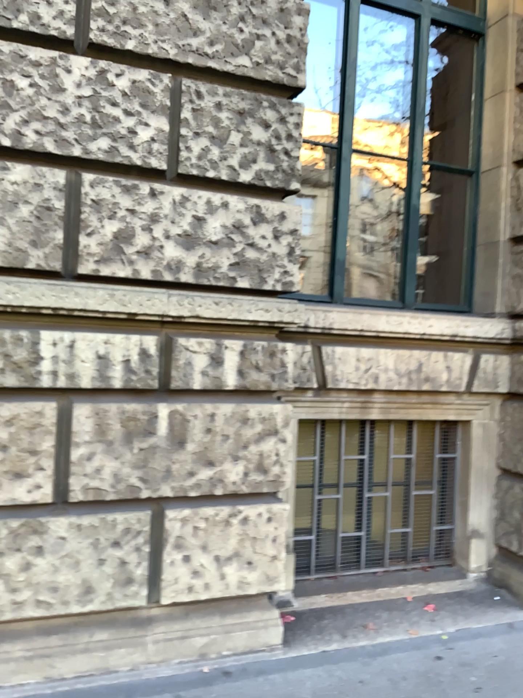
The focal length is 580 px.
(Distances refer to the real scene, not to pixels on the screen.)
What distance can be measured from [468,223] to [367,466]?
5.90 ft

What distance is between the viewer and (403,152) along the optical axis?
3984mm

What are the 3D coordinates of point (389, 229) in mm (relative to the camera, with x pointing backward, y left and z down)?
(-3961, -877, -762)

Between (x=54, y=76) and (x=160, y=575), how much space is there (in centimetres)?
232

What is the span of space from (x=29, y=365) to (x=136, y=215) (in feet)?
2.69

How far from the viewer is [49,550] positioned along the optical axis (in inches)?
101

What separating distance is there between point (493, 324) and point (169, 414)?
2.20m

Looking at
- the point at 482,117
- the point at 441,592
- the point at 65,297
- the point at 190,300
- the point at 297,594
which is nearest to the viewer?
the point at 65,297

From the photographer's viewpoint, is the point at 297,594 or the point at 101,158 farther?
the point at 297,594

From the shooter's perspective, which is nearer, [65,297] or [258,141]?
[65,297]

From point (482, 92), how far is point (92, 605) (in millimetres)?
3918

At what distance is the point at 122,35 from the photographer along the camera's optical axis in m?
2.64

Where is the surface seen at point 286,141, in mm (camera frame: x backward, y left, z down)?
(-2951, -129, -1009)

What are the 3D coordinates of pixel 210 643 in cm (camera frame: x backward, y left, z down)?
(-281, 24, 146)

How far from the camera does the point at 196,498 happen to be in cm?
281

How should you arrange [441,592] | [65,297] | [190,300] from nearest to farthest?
1. [65,297]
2. [190,300]
3. [441,592]

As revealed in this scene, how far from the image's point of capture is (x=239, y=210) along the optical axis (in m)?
2.87

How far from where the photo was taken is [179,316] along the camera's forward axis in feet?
9.00

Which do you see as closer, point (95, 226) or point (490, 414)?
point (95, 226)

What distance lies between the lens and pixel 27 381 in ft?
8.34

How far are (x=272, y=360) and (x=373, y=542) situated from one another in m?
1.59

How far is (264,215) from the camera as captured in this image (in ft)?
9.57

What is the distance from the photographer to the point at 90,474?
265 centimetres
